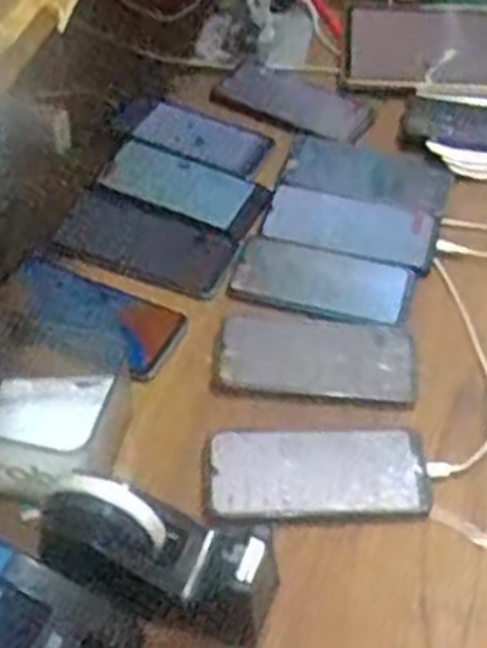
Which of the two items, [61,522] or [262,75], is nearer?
[61,522]

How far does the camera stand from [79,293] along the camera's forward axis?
0.838 m

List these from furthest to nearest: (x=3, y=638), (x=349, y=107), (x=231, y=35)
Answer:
(x=231, y=35)
(x=349, y=107)
(x=3, y=638)

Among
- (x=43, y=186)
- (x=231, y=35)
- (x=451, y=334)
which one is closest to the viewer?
(x=451, y=334)

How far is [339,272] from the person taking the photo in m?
0.859

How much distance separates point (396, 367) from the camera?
0.794m

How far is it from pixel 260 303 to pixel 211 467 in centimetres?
16.9

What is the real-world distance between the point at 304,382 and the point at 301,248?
0.158m

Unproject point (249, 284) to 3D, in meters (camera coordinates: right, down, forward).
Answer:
(0.006, -0.035, 0.847)

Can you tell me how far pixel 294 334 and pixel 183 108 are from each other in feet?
1.124

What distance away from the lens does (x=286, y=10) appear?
116.6 centimetres

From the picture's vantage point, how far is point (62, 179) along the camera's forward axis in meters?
0.948

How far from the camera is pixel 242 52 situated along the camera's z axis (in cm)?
113.3

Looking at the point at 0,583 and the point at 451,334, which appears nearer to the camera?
the point at 0,583

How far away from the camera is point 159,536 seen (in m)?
0.618

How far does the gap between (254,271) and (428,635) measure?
14.05 inches

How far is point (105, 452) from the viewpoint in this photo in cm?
67.7

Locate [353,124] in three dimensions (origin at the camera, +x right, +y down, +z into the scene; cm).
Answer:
(11.7, -21.1, 101.3)

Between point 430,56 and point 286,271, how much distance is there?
50.5 centimetres

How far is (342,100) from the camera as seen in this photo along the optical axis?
104.6cm

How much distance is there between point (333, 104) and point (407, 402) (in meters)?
0.411

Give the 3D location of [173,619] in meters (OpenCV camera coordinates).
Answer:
(-0.047, 0.199, 0.641)

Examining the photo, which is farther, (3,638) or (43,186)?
(43,186)
